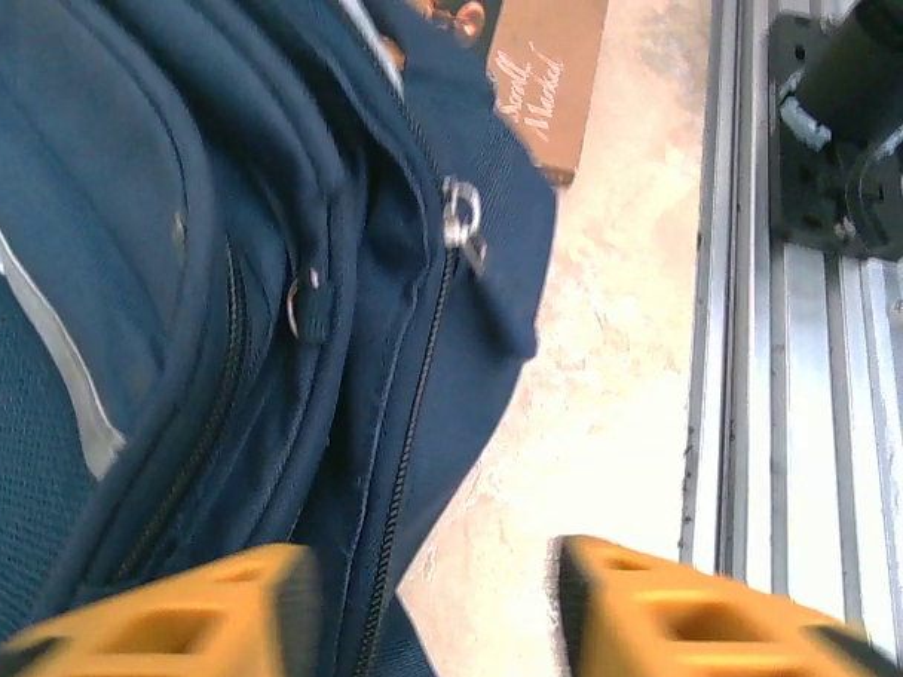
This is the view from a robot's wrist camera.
Query: Approach-axis distance from fingertips to the brown book located at (547, 74), please. Use a full sentence.
Result: Along where the gripper points, the separation between its tips and the brown book located at (547, 74) is 30.5 cm.
Query: Gripper needs to go left or right to reach the brown book located at (547, 74)? Use a full sentence.
Result: To line up with the brown book located at (547, 74), the gripper must shift right.
Query: From the camera's perspective on the wrist, up or down to point at the brown book located at (547, 74)? Use a full sentence.
Result: Per the wrist feed, pointing the jaws at the brown book located at (547, 74) needs a move up.
